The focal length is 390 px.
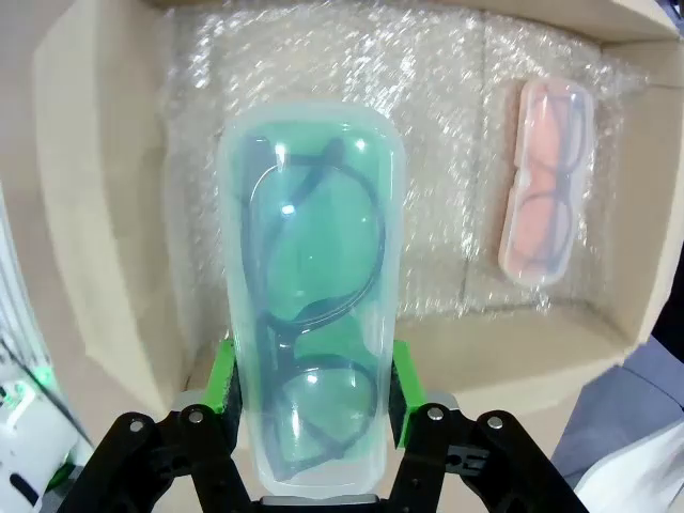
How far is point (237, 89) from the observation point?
229 millimetres

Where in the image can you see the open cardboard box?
(96, 214)

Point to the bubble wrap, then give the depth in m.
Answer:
[449, 127], 0.255 m

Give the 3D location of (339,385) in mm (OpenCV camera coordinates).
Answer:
(-1, 43, 133)

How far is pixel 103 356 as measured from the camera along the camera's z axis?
0.794ft

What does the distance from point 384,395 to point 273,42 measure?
0.214 meters

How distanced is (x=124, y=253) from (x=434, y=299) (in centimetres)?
22.9

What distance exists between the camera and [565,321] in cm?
29.5

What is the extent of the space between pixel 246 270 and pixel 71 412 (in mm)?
632

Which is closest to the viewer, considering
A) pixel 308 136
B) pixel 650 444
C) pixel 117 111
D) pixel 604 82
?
pixel 308 136

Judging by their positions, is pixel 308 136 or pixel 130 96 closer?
pixel 308 136

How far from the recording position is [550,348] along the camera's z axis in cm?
26.9

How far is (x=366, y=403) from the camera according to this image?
137mm

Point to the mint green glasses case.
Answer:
(309, 309)

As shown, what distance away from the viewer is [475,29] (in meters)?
0.226

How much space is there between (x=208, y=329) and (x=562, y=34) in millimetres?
364

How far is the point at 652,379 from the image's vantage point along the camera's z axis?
1.317 metres

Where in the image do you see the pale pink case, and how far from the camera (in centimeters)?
[545, 203], 26.6 centimeters

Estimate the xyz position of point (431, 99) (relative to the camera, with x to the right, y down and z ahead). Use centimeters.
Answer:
(6.2, -11.4, 24.6)

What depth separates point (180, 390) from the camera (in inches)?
9.11

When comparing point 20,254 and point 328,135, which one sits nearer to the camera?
point 328,135
